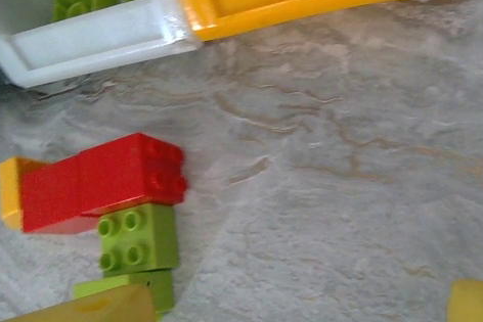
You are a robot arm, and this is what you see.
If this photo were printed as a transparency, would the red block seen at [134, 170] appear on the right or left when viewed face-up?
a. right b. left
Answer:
b. left
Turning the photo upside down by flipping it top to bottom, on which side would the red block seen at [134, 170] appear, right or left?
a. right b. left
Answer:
b. left
